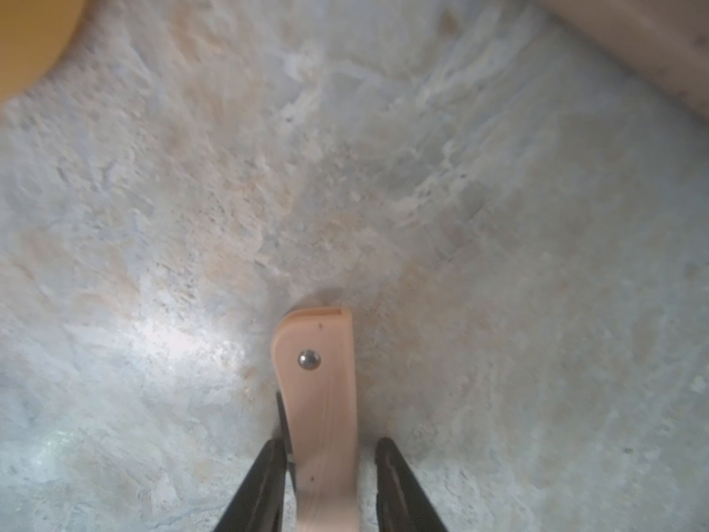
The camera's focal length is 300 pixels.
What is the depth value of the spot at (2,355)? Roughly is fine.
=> 8cm
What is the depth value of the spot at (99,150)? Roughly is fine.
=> 7cm
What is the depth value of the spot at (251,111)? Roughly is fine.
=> 7cm
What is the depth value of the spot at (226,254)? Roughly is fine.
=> 8cm
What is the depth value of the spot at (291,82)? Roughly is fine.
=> 7cm
